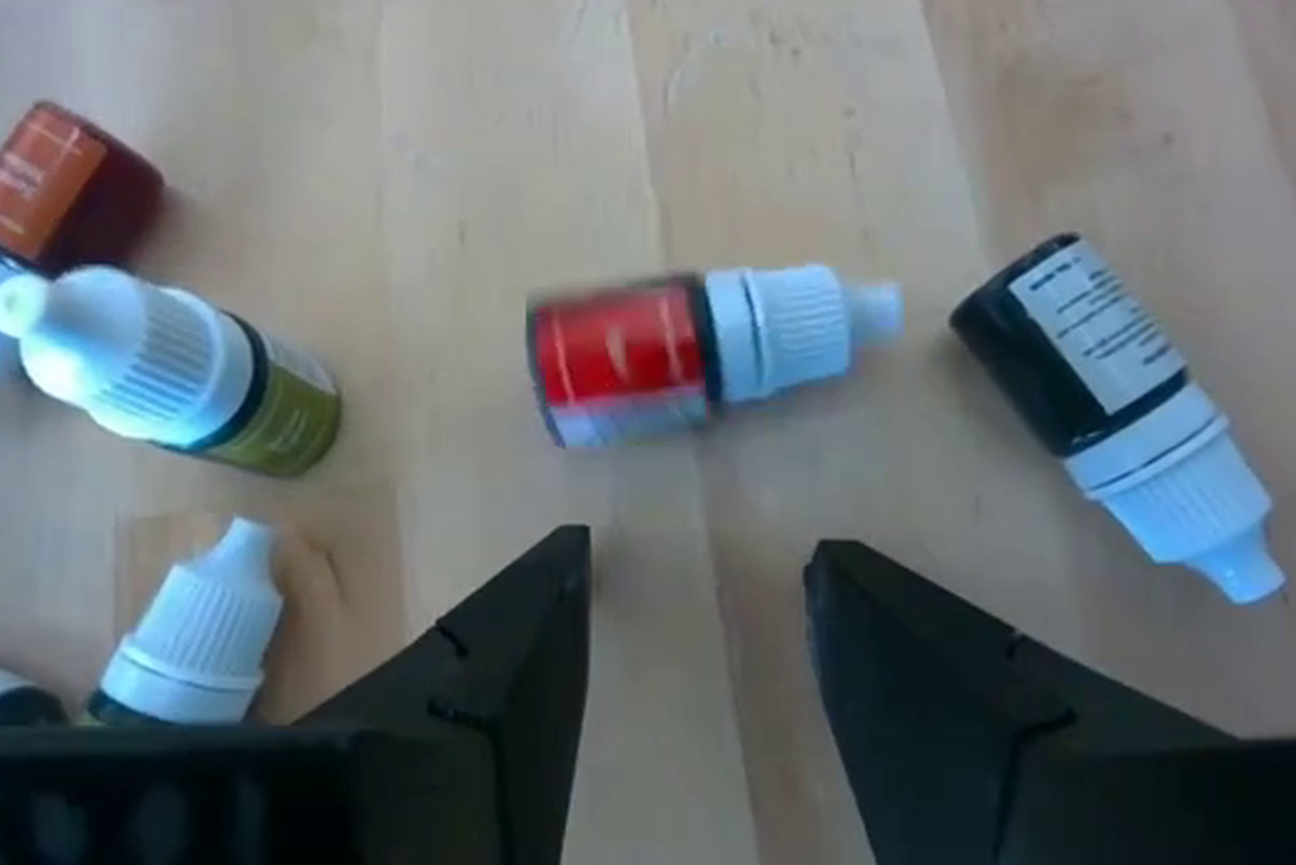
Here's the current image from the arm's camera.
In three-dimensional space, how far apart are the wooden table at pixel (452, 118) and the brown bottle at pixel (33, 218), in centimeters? Roughly 6.5 cm.
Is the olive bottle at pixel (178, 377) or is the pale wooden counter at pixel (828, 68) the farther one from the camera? The pale wooden counter is farther.
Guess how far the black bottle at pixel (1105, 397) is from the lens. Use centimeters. 9.8 cm from the camera.
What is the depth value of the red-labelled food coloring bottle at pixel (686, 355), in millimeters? I'd estimate 103 mm.
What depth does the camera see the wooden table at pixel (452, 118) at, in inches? That's 5.4 in.
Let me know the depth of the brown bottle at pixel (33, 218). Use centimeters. Estimated at 11.8 cm.
